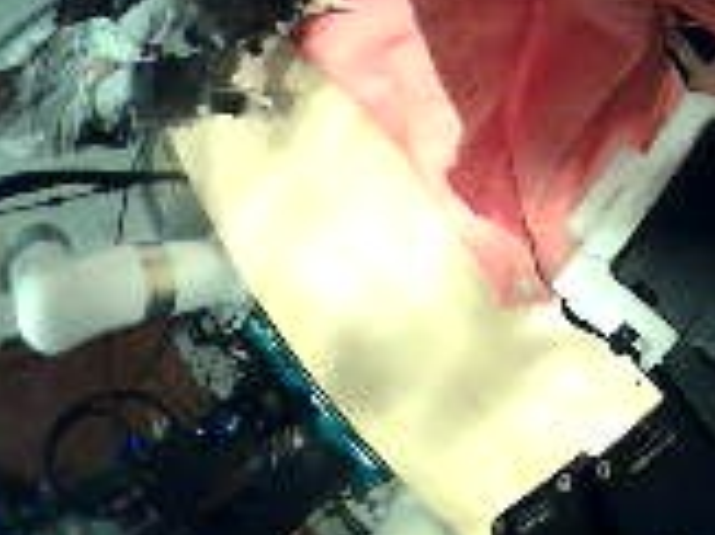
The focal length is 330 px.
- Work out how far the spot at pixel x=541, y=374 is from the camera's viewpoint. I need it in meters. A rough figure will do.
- 0.25 meters
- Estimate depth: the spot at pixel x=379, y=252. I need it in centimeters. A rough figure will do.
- 33 centimeters
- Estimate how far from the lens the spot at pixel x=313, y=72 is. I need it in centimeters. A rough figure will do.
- 35 centimeters
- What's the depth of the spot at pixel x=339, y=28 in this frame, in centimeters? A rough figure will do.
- 29 centimeters
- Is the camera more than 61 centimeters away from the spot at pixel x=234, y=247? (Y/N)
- N
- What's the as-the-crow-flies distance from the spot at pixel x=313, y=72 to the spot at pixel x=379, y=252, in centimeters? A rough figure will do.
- 22 centimeters
